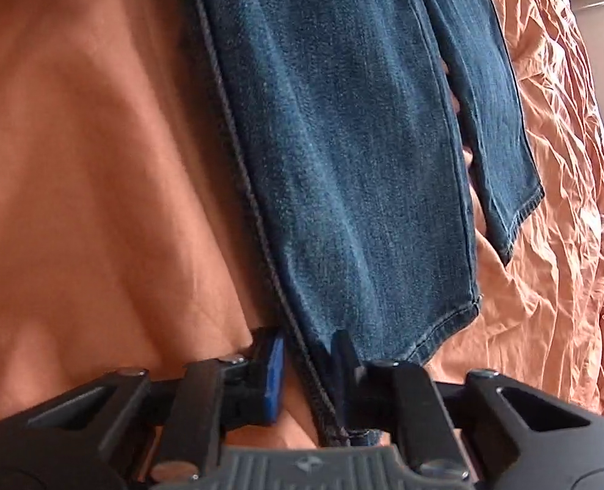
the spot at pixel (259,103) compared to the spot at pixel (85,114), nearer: the spot at pixel (85,114)
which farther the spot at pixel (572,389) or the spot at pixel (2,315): the spot at pixel (572,389)
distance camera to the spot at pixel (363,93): 0.210 m
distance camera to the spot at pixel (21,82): 0.103 m
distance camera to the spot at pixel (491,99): 0.352 m
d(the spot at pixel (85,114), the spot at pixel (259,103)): 0.058 m
